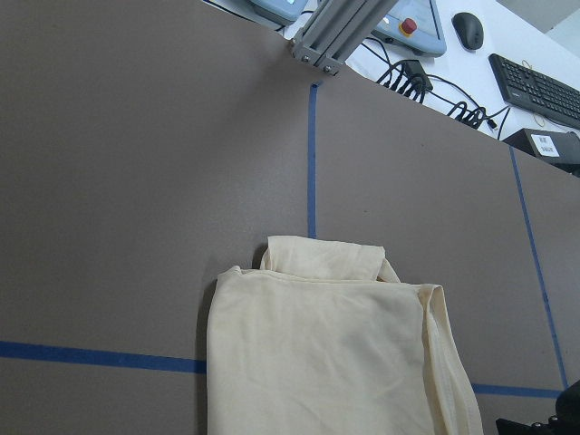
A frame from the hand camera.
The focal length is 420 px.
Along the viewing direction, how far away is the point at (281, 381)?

~13.9 inches

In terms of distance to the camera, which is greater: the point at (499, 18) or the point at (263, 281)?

The point at (499, 18)

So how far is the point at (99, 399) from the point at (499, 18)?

~53.5 inches

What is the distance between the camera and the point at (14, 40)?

~14.2 inches

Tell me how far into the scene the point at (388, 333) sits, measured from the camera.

~17.1 inches

